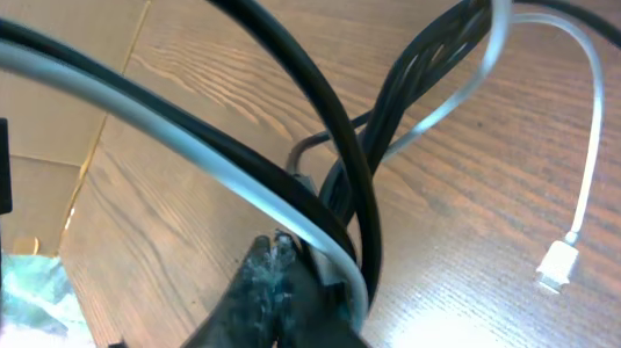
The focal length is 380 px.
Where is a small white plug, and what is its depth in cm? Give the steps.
Pixel: (555, 268)
Opposite edges: (544, 289), (571, 245)
Size in pixels = √((571 - 544)² + (289 - 245)²) = 52 px
True size ≈ 3.2 cm
Depth = focal length · true size / size in pixels = 380 · 3.2 / 52 = 23.4 cm
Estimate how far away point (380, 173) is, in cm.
33.1
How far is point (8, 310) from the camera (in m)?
0.811
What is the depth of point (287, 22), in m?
0.461
